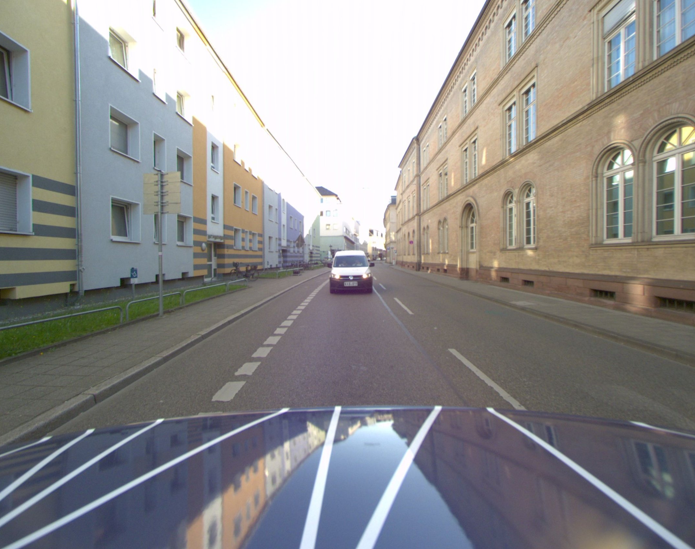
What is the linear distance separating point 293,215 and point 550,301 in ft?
88.8

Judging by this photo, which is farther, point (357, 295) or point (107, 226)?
point (357, 295)

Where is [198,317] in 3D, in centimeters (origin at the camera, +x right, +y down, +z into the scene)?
(-400, 113, 784)

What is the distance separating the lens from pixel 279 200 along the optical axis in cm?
2773

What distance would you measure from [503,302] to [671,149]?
5.76m

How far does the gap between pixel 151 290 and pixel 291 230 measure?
73.1ft

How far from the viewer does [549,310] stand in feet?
29.4

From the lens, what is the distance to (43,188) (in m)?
6.65

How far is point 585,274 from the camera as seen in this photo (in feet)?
30.4

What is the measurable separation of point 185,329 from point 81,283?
151 inches

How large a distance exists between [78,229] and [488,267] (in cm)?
1660

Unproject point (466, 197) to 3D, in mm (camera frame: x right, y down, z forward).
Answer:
(7389, -4828, 18465)

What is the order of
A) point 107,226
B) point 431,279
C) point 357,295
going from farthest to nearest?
point 431,279 → point 357,295 → point 107,226

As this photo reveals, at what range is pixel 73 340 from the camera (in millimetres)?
5248

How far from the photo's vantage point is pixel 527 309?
365 inches

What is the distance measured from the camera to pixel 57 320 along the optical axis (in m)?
6.71

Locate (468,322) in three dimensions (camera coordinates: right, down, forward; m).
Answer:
(3.09, 1.21, 7.78)

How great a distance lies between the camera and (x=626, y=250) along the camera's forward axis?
7.76m

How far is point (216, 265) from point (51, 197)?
973cm

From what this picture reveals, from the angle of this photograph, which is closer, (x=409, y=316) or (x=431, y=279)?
(x=409, y=316)

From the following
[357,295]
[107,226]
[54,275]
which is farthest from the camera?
[357,295]

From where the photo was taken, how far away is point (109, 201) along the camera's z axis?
8.63m

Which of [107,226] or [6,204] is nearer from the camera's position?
[6,204]
